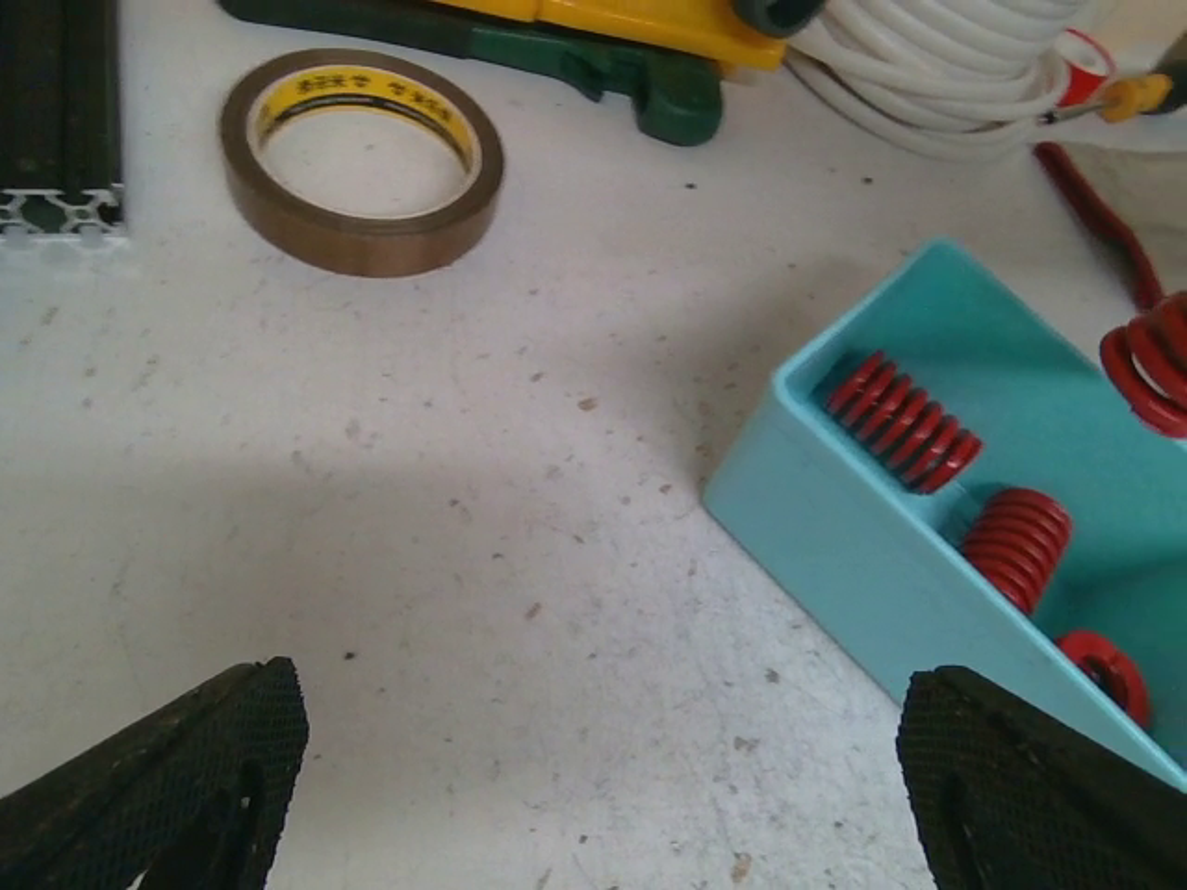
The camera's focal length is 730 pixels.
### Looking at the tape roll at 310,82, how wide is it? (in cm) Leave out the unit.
9.6

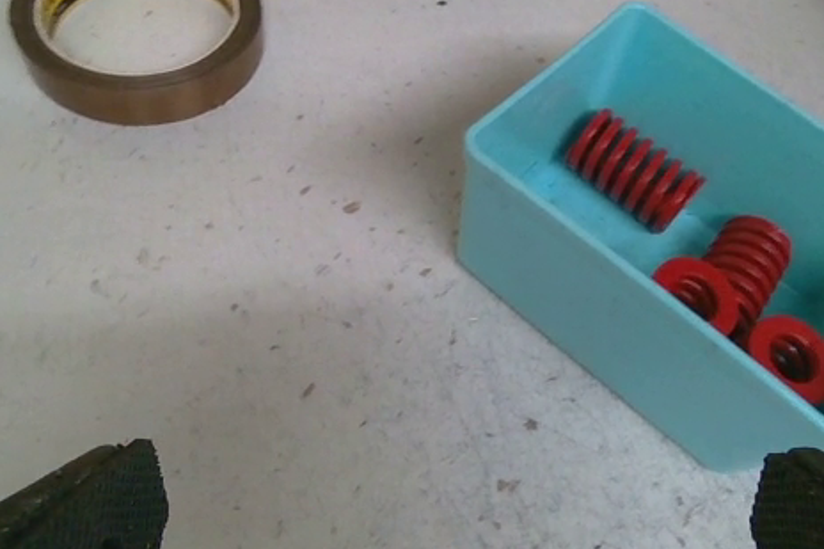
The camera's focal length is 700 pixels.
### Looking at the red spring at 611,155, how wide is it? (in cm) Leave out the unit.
2.8

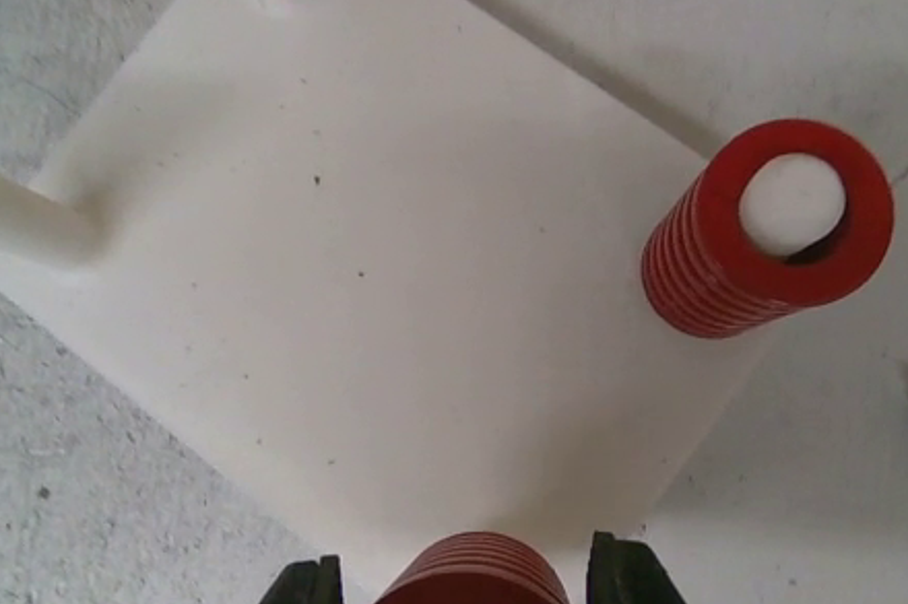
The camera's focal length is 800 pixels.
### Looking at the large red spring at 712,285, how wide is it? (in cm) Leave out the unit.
2.8

